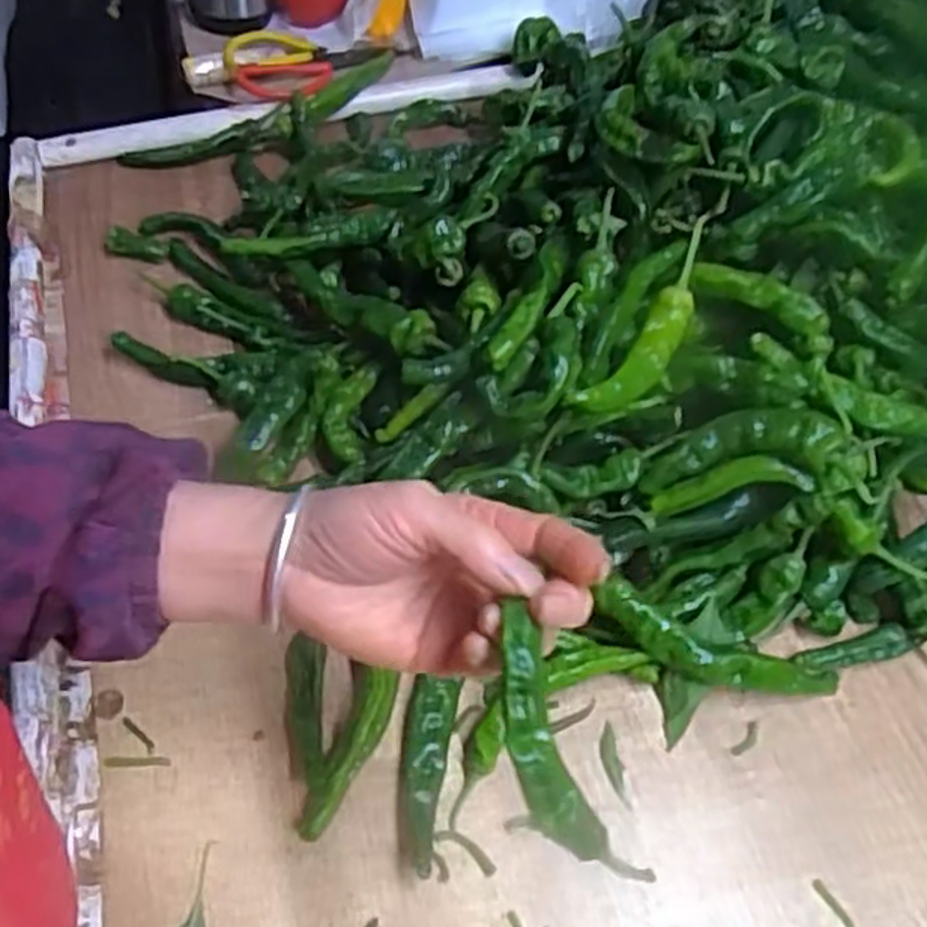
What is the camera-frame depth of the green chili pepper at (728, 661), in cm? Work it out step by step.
Opposite edges: (597, 593), (832, 694)
Real size across the view ≈ 14.5 cm
Size in pixels = √((832 − 597)² + (694 − 593)²) = 256 px
Focal length ≈ 930 px
Depth = focal length × real size ÷ size in pixels = 930 × 14.5 ÷ 256 = 52.7 cm
